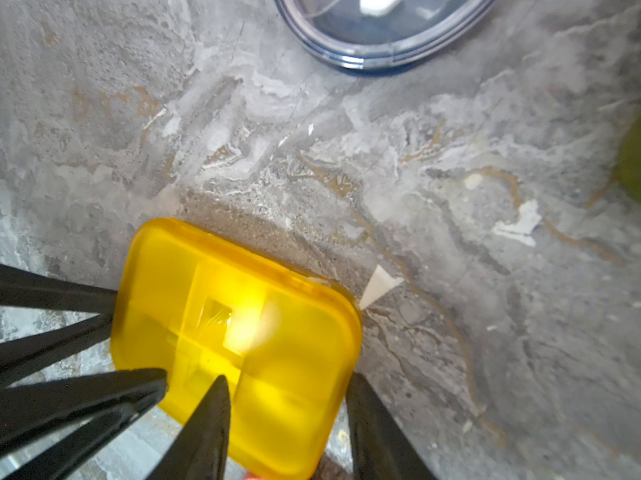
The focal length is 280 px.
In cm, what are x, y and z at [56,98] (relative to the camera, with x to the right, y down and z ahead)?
(-14.2, -7.1, 13.2)

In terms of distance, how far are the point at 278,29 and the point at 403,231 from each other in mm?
88

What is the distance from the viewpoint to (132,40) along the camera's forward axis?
0.12m

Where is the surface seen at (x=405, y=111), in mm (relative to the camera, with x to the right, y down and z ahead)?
(29, -42, 100)

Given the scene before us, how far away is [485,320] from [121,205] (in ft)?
0.53

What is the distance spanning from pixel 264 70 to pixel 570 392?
14.9 centimetres

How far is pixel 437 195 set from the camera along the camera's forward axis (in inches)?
3.94

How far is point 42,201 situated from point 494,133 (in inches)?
8.57

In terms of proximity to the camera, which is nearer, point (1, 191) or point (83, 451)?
point (83, 451)

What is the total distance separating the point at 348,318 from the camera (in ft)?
0.32

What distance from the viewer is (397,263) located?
10.4cm

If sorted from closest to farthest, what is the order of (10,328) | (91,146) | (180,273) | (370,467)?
(370,467), (180,273), (91,146), (10,328)

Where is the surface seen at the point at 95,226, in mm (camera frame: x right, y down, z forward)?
(-118, -7, 133)

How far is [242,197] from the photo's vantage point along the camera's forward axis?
4.51 inches

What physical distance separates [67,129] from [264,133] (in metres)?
0.11

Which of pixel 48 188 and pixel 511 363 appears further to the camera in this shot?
pixel 48 188

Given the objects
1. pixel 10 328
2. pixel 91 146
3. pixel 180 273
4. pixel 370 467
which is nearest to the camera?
pixel 370 467

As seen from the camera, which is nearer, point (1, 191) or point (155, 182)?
point (155, 182)

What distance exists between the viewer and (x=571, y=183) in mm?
92

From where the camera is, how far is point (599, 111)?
9.0cm

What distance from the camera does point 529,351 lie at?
9.8 cm

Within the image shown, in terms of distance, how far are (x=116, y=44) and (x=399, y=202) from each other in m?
0.15

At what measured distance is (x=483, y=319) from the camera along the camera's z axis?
0.10 m
